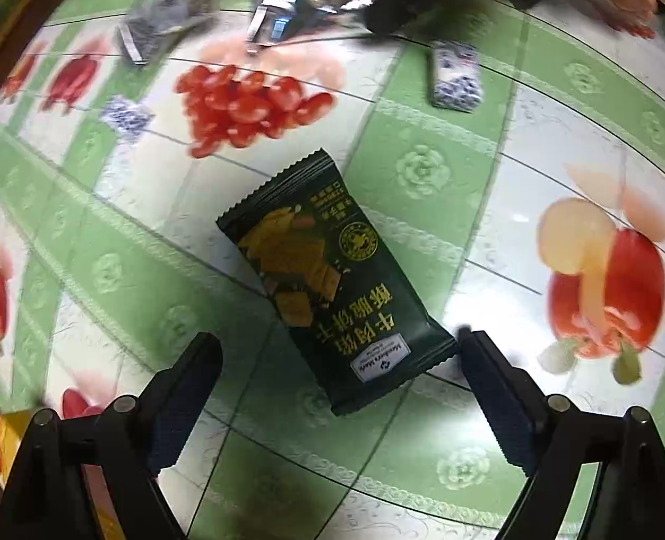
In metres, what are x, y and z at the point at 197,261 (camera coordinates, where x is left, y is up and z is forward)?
(0.060, 0.003, 0.138)

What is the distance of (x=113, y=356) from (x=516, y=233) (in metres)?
0.20

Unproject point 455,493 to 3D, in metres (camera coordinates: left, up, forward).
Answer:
(-0.053, -0.100, 0.112)

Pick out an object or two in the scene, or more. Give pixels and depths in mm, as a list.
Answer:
- dark green cracker packet (335, 285): 117 mm

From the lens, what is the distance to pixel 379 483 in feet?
0.39

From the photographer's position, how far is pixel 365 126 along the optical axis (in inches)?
5.18

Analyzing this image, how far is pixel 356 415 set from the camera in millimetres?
123

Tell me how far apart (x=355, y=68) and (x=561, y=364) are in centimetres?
16.5

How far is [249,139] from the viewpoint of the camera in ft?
0.46

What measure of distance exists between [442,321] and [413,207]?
0.05 m

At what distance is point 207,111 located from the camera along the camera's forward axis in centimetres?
14.5

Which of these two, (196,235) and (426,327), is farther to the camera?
(196,235)

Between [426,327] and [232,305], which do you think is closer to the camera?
[426,327]

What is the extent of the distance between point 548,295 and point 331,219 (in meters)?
0.10

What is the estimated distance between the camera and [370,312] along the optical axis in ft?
0.38

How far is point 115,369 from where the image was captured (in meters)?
0.14

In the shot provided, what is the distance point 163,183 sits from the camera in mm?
145

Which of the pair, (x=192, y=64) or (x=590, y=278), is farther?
(x=192, y=64)
